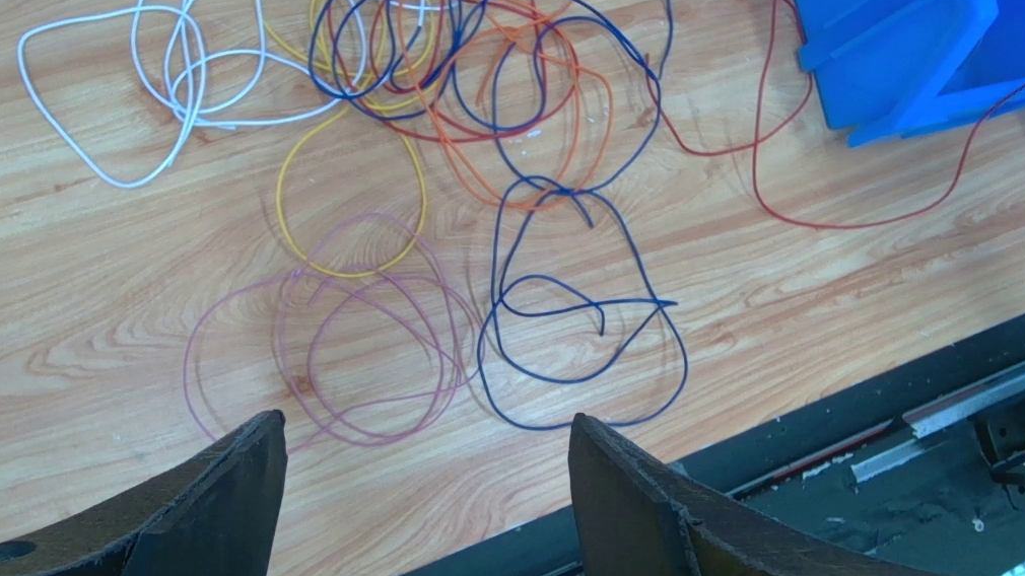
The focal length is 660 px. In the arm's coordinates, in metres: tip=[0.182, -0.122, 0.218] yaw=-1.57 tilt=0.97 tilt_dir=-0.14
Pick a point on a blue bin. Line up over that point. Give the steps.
Blue bin: pixel (924, 44)
Going straight down, the gripper lands at: (353, 413)
Gap right in the picture ≈ 0.295 m
Gap up in the picture ≈ 0.200 m
Picture right, in the arm's axes = (cos(yaw), sin(yaw)) = (cos(-1.57), sin(-1.57)) = (0.001, -1.000)
Picture up, in the arm's axes = (-sin(yaw), cos(yaw)) = (1.000, 0.001)
Move = gap right · picture right + gap up · picture up = 0.295 · (0.001, -1.000) + 0.200 · (1.000, 0.001) = (0.200, -0.295) m
Target = tip + move = (0.182, -0.122) + (0.200, -0.295) = (0.382, -0.417) m
Distance to move = √(0.200² + (-0.295)²) = 0.356 m
Lined up already (within 0.02 m)? 0.356 ≥ 0.02, so no
